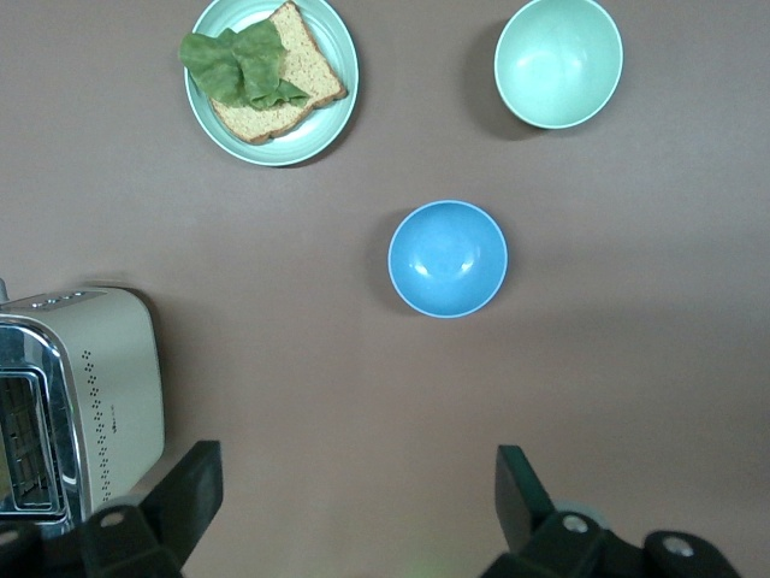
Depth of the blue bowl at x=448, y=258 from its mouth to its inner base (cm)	4.6
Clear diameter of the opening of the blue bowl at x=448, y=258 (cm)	12.6
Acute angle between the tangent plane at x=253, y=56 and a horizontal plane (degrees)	19
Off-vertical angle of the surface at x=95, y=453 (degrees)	4
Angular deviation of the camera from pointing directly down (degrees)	10
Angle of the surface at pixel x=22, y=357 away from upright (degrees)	87
